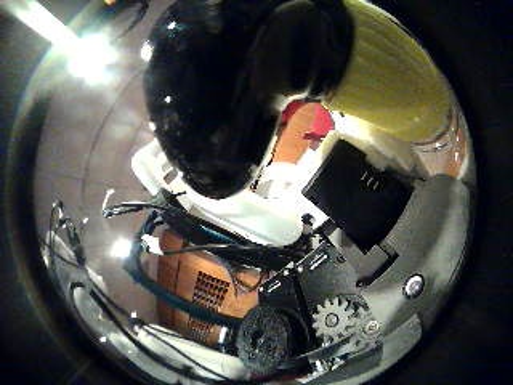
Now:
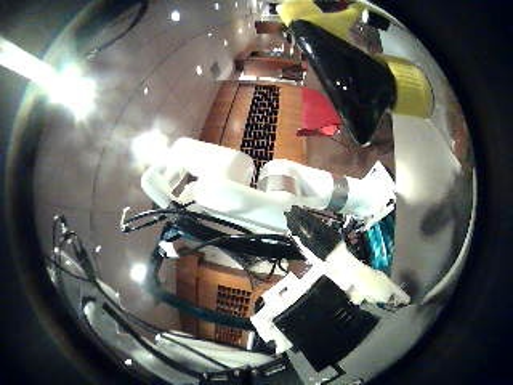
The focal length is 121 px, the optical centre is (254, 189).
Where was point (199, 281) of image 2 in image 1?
[180, 265]
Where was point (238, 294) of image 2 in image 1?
[215, 283]
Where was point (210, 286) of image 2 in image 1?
[190, 271]
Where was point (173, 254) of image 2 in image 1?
[157, 251]
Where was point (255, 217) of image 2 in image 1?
[252, 223]
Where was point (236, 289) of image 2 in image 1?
[215, 278]
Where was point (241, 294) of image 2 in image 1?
[219, 284]
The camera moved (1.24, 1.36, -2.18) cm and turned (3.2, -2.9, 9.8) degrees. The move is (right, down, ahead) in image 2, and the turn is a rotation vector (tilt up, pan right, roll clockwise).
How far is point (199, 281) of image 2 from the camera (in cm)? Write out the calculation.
Same point in image 1: (180, 265)
Lens distortion: too large to triangulate
Depth ~ 239.9 cm
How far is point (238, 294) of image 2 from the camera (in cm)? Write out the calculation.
Same point in image 1: (215, 283)
Lens distortion: too large to triangulate
Depth ~ 235.9 cm
